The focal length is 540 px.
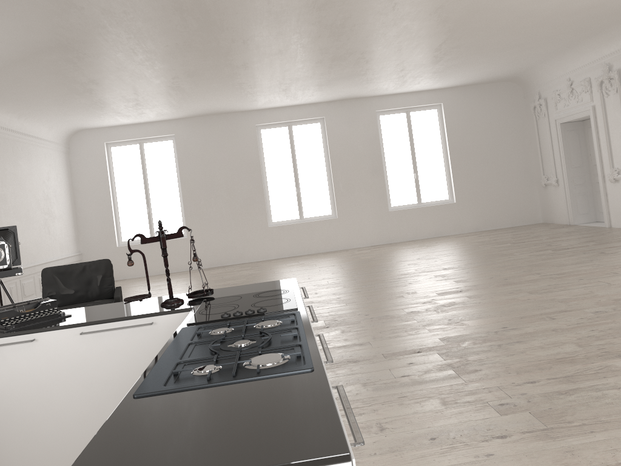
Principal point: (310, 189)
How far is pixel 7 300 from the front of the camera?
31.2 feet

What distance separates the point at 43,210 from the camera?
37.6ft

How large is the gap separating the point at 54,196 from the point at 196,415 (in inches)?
478

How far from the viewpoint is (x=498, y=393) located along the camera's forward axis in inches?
135

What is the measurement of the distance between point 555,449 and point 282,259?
1081cm

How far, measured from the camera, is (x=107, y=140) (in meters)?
13.4

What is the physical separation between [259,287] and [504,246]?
819 centimetres

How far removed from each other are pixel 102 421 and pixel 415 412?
180 cm

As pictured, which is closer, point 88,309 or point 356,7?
point 88,309

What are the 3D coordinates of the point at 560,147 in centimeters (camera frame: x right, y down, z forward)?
(595, -102, 1275)

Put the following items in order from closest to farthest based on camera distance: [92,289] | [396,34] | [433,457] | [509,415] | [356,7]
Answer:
1. [433,457]
2. [509,415]
3. [92,289]
4. [356,7]
5. [396,34]

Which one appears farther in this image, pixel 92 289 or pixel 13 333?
pixel 92 289

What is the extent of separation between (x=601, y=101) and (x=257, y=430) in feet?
38.6

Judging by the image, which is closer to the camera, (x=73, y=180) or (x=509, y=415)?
(x=509, y=415)

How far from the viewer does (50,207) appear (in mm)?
11821

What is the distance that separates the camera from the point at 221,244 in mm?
13542

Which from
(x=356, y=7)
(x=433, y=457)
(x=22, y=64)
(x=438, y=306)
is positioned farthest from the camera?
(x=22, y=64)

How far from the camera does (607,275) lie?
6.52 metres

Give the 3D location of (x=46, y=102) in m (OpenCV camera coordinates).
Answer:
(-4.97, -1.64, 10.11)

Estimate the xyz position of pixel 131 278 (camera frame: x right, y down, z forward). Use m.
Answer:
(-4.45, 2.20, 13.37)

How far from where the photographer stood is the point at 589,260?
25.3 ft

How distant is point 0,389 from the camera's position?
2.79 meters

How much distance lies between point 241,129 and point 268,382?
12.4m
